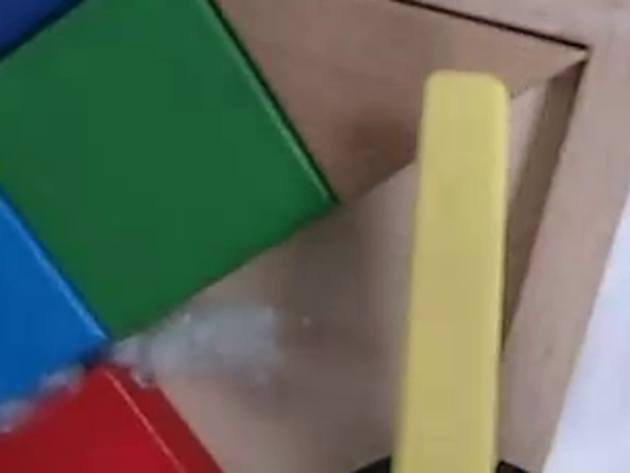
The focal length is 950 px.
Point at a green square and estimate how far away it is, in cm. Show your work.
Position in the image: (132, 134)
Endpoints: (25, 220), (254, 70)
Span in the image = √((254 - 25)² + (220 - 70)²) = 274 px
Actual span ≈ 3.4 cm
Distance from the camera = focal length · actual span / span in the image = 950 · 3.4 / 274 = 11.8 cm
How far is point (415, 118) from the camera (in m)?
0.11
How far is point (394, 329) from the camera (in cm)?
13.2
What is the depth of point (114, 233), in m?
0.12
